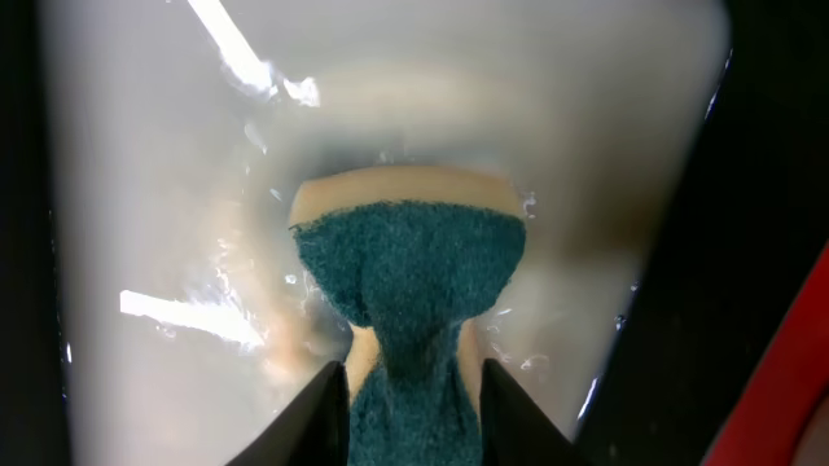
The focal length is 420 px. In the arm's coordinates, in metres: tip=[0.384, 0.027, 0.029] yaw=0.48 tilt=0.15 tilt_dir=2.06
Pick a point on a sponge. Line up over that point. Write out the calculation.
Sponge: at (409, 233)
Going straight down, the gripper lands at: (411, 382)
Gap right in the picture: about 0.000 m
Gap up in the picture: about 0.035 m
Picture right, in the arm's axes = (cos(yaw), sin(yaw)) = (cos(0.48), sin(0.48)) = (0.887, 0.462)
Picture up, in the arm's axes = (-sin(yaw), cos(yaw)) = (-0.462, 0.887)
Move = gap right * picture right + gap up * picture up = 0.000 * (0.887, 0.462) + 0.035 * (-0.462, 0.887) = (-0.016, 0.031) m
Target = tip + move = (0.384, 0.027) + (-0.016, 0.031) = (0.368, 0.058) m
Length of the move = sqrt((-0.016)^2 + 0.031^2) = 0.035 m
Lined up already (within 0.02 m)? 0.035 >= 0.02, so no
